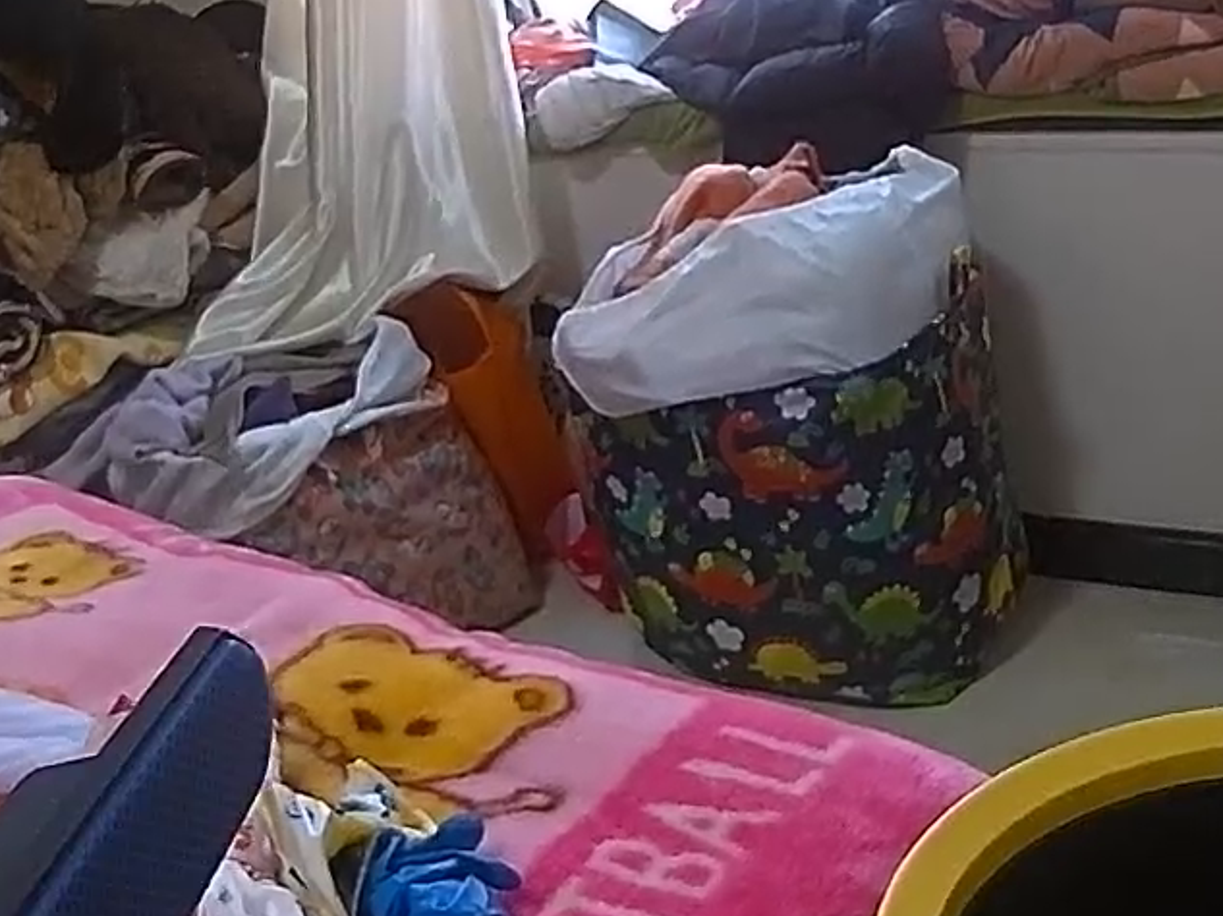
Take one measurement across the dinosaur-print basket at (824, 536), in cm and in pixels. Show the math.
True span ≈ 51.0 cm
Edge pixels: (627, 601), (1004, 457)
Apparent span = √((1004 − 627)² + (601 − 457)²) = 404 px
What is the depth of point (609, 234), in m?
1.99
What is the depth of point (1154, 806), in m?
0.39
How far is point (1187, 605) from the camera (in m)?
1.53
